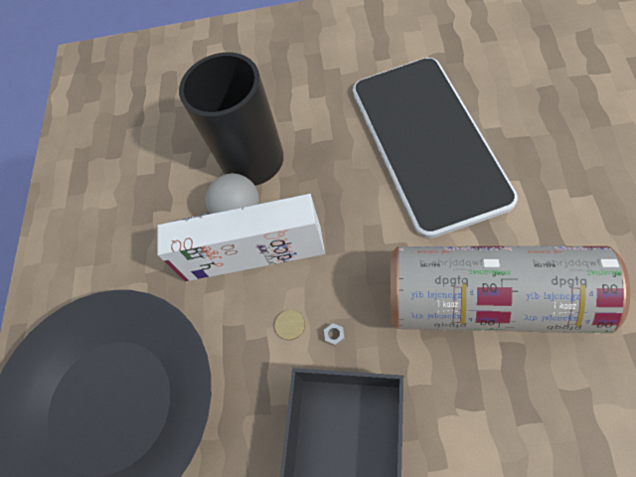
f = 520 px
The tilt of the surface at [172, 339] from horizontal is 27 deg.
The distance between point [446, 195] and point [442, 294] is 10.2 cm.
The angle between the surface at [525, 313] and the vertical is 36 deg.
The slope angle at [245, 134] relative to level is 89 deg.
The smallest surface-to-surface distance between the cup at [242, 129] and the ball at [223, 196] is 0.4 cm.
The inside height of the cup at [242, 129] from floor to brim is 8.6 cm.
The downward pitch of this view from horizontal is 62 deg.
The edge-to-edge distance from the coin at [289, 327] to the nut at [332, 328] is 1.5 cm.
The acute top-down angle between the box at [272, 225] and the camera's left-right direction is 8 deg.
